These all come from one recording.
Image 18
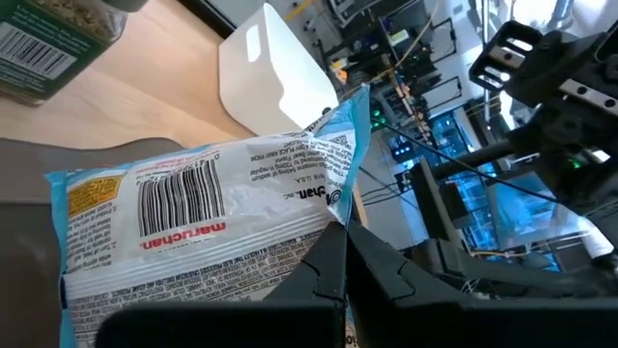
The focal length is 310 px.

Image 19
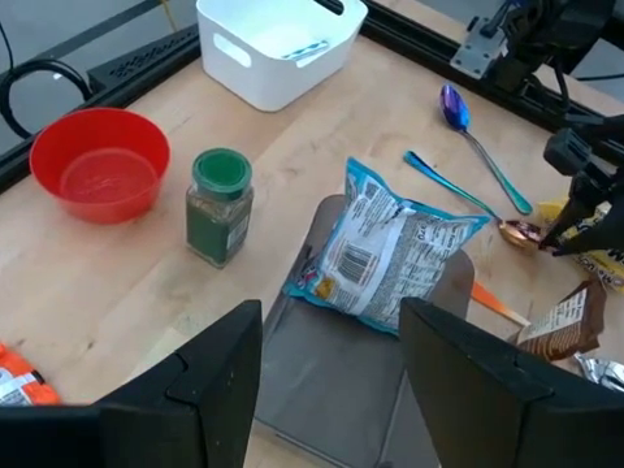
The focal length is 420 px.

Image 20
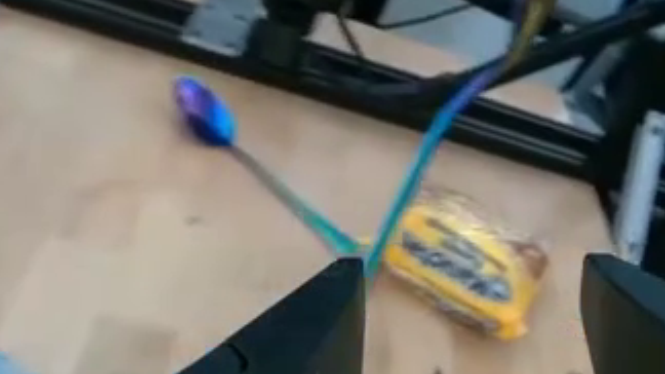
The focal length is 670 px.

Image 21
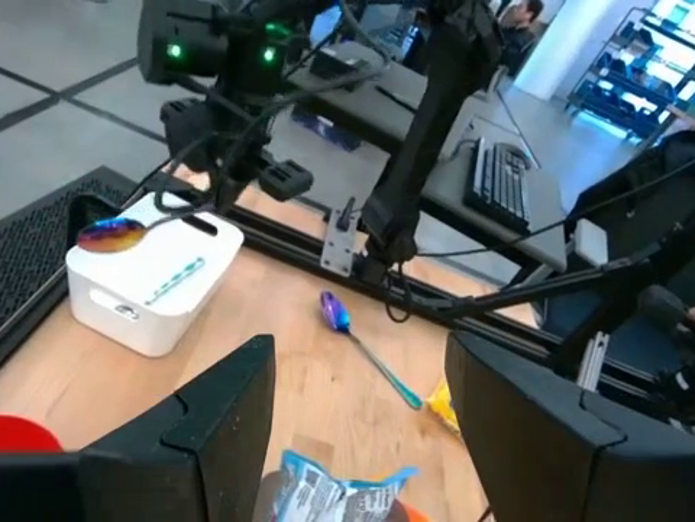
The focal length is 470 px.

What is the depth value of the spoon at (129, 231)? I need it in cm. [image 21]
The depth is 46.4 centimeters.
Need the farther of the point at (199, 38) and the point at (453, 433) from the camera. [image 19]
The point at (199, 38) is farther.
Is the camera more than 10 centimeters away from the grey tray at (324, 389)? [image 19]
yep
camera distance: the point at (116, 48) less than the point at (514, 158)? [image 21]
nope
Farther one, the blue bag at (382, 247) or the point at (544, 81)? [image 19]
The point at (544, 81) is deeper.
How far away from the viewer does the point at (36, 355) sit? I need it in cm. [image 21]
45.0 centimeters or so.
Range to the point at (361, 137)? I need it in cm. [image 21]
101.7 centimeters or so.
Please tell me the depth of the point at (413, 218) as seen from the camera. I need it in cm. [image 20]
Depth: 51.3 centimeters.
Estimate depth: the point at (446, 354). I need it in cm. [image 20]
About 47.0 centimeters.
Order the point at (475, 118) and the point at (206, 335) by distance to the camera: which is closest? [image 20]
The closer one is the point at (206, 335).
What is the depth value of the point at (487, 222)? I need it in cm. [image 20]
Depth: 53.0 centimeters.
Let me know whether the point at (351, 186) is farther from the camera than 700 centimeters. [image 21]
nope
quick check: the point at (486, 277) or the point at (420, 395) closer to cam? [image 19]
The point at (420, 395) is closer.
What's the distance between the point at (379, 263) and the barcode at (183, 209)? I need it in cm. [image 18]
That's roughly 7.0 centimeters.
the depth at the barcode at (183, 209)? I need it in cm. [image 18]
That's 10.8 centimeters.
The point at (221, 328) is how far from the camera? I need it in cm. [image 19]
I'd estimate 8.5 centimeters.
